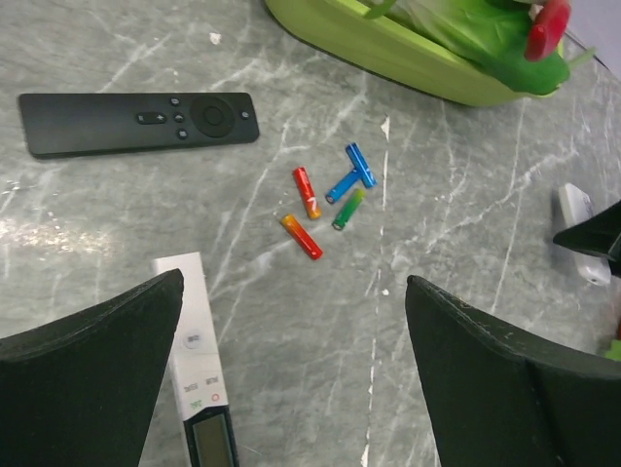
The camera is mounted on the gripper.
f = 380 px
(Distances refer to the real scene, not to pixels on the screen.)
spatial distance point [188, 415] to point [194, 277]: 8.3 centimeters
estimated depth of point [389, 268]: 35.3 centimeters
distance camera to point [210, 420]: 23.3 centimeters
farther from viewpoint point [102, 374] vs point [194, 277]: point [194, 277]
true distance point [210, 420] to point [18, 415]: 18.7 centimeters
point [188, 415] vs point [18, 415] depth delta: 16.1 centimeters
